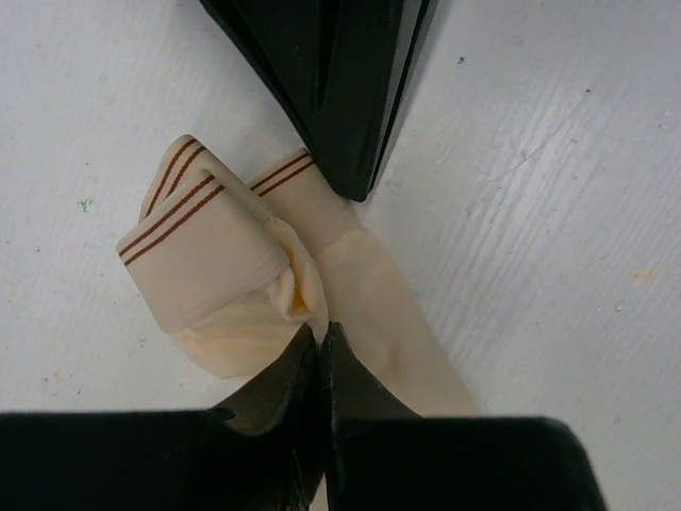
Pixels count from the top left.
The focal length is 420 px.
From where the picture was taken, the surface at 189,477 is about 3.1 cm away.
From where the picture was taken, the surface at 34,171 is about 18.4 cm away.
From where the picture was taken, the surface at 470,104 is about 16.0 cm away.
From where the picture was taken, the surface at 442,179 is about 16.6 cm away.
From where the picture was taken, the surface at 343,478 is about 3.1 cm away.
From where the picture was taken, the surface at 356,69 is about 12.1 cm away.
